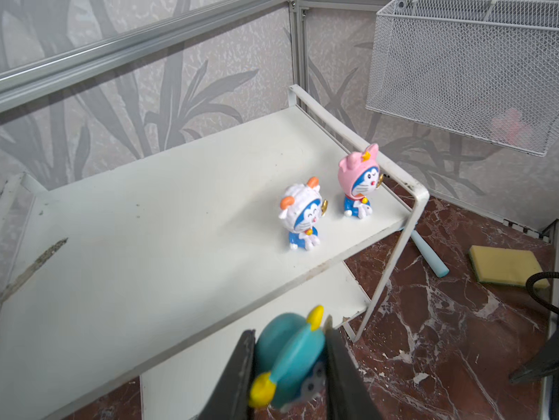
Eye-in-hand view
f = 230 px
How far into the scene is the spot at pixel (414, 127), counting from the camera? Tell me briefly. Estimated at 0.611m.
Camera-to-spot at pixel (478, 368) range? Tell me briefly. About 0.375m.
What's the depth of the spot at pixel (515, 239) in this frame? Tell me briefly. Somewhere near 0.501m.
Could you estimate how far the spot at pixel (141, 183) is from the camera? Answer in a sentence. I'd estimate 0.238m.
